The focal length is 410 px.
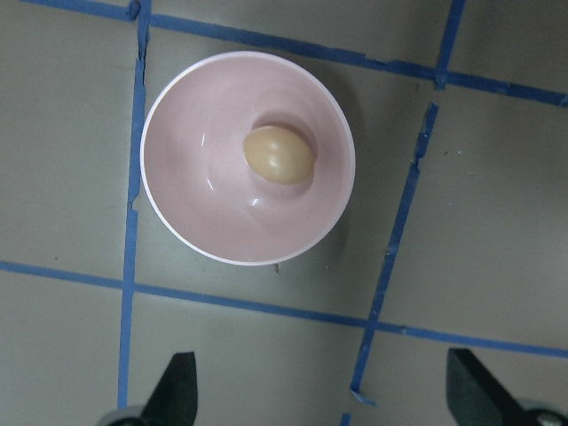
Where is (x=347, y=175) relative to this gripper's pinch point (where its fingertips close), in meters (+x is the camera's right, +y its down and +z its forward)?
(0.031, -0.085, 0.131)

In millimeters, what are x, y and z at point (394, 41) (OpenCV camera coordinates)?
(85, -136, 322)

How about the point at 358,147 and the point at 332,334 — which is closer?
the point at 358,147

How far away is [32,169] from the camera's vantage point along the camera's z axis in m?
0.36

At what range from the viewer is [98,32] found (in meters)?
0.32

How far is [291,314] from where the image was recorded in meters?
0.41

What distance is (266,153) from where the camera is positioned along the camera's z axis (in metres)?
0.32

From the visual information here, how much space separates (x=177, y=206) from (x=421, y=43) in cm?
22.8

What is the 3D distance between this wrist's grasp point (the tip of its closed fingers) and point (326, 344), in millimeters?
269

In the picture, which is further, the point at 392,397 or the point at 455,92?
the point at 392,397

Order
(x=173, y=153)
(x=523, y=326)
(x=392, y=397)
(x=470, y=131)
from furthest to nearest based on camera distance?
(x=392, y=397) → (x=523, y=326) → (x=470, y=131) → (x=173, y=153)

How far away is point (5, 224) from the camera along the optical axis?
37.7 cm

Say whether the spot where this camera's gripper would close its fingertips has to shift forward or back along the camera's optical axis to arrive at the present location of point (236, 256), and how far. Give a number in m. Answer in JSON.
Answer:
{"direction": "forward", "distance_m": 0.156}

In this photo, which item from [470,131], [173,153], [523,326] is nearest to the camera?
[173,153]

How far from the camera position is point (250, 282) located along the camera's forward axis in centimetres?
39.5

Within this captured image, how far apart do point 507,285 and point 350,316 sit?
0.15m

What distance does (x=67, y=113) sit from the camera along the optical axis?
34.3 cm

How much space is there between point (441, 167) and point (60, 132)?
326 millimetres

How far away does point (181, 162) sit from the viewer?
0.33m

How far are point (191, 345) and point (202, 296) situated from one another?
59 mm

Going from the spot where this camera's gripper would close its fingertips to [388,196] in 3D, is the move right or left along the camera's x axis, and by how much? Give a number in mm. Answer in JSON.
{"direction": "right", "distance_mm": 78}

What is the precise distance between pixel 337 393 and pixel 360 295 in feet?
0.40

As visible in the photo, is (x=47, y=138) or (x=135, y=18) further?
(x=47, y=138)

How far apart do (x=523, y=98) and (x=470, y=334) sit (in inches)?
8.97

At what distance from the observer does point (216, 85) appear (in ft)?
1.00

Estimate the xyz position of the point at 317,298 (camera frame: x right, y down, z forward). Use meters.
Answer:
(0.030, 0.082, 0.400)

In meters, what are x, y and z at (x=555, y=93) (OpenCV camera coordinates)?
(0.218, -0.098, 0.333)
